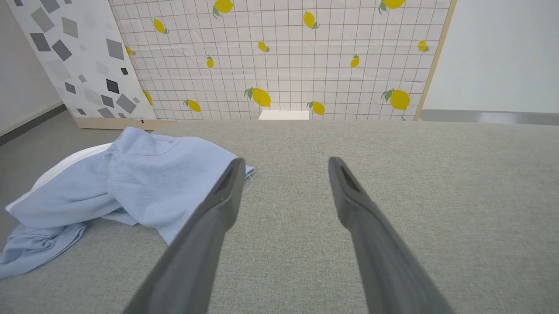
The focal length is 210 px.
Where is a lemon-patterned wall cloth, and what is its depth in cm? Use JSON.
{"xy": [236, 58], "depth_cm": 87.0}
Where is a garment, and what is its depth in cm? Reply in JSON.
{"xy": [142, 181], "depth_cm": 22.7}
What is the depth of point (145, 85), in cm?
99.7
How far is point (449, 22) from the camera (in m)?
0.70
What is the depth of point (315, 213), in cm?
25.0
